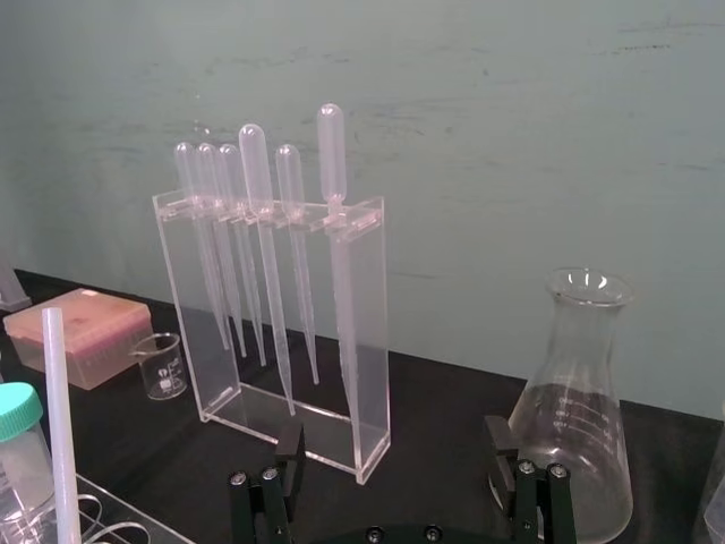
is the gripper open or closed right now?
It's open, with a wide gap between the two black fingers.
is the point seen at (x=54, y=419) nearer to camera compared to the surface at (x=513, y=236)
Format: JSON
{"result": true}
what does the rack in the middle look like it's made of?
It looks like clear acrylic or a similar transparent plastic.
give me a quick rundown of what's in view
A dark lab bench against a pale green-grey wall, with a clear rack holding several plastic droppers in the middle. An Erlenmeyer flask sits on the right, and a small beaker, a pinkish lidded box and a container with a teal cap are on the left. Black gripper fingers show at the bottom edge.
